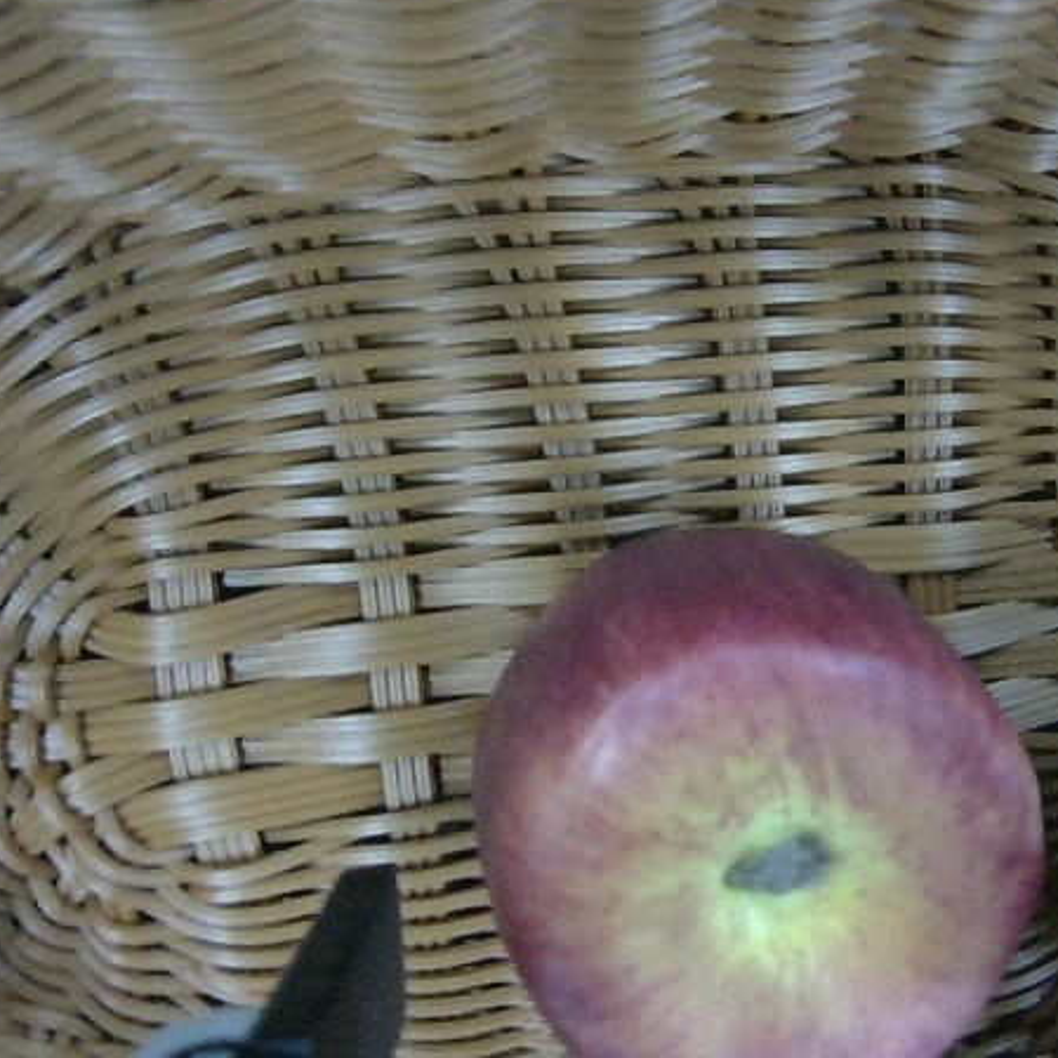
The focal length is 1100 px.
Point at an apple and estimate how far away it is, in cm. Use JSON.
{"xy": [759, 797], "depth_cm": 12.8}
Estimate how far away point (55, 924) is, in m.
0.19
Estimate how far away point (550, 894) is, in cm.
13.0
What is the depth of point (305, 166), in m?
0.17
